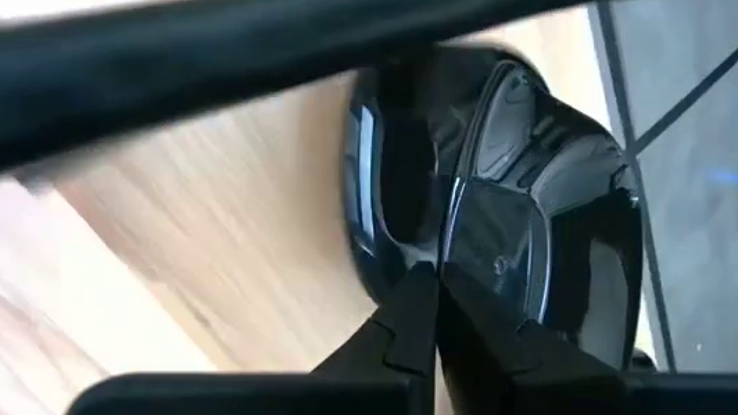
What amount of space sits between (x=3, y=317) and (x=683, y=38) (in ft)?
8.497

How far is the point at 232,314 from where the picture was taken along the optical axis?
14.2 cm

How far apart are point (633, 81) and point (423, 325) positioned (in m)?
2.232

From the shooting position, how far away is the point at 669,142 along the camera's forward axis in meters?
2.134

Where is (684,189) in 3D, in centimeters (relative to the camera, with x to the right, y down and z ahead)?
(169.3, -9.7, 229.2)

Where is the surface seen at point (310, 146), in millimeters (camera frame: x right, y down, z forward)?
(-18, -19, 143)

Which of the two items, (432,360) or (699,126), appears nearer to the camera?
(432,360)

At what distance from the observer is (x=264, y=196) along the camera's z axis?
139mm

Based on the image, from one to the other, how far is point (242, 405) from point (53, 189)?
25.5 centimetres

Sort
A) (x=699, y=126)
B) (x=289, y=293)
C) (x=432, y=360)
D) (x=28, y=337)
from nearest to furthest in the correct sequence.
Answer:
(x=432, y=360) < (x=289, y=293) < (x=28, y=337) < (x=699, y=126)

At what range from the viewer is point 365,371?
0.058 meters

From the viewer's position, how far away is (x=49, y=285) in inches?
9.70

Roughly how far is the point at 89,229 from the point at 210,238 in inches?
6.13

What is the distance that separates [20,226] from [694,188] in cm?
288.8

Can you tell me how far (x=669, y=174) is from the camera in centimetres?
219.3

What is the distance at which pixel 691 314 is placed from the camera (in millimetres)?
2628

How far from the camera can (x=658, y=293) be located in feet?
7.830

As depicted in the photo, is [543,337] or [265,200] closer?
[543,337]

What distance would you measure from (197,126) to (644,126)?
2.324 metres

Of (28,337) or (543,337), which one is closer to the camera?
(543,337)

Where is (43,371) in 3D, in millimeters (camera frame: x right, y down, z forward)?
(-177, 89, 253)

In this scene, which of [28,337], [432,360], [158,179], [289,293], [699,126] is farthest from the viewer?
[699,126]

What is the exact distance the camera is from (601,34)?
1733mm
